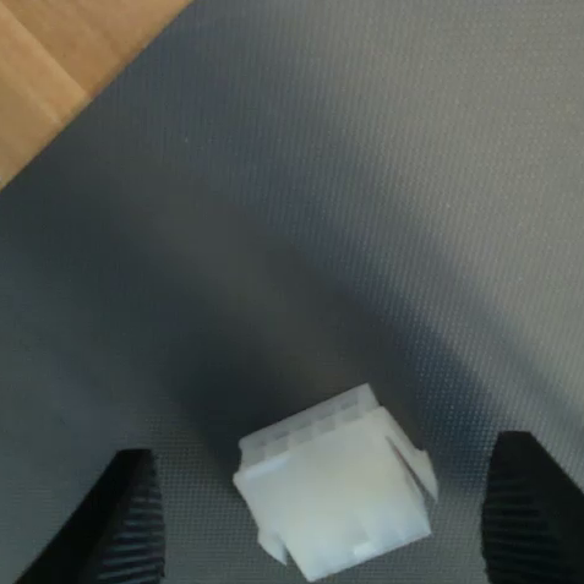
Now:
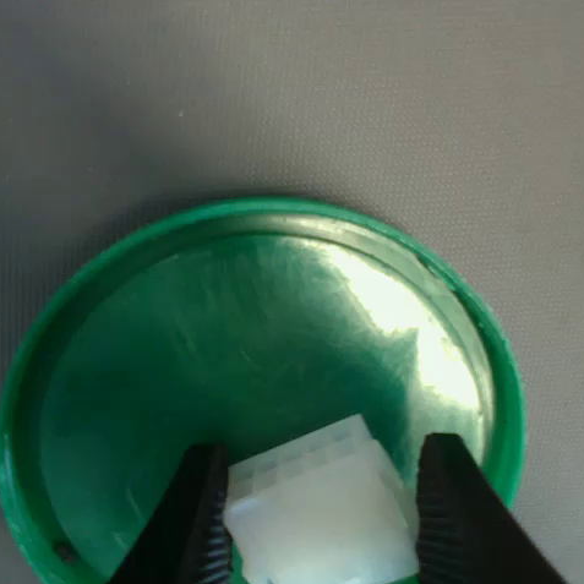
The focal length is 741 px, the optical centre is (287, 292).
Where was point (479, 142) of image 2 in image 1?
out of view
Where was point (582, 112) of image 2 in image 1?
out of view
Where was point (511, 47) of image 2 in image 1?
out of view
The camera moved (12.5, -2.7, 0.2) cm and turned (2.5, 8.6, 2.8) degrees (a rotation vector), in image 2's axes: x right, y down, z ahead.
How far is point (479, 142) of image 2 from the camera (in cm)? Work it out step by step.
Same point in image 1: out of view, so can't triangulate
Depth by eye ≈ 11.9 cm
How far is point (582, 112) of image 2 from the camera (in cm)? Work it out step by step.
Same point in image 1: out of view, so can't triangulate
Depth by eye ≈ 11.9 cm
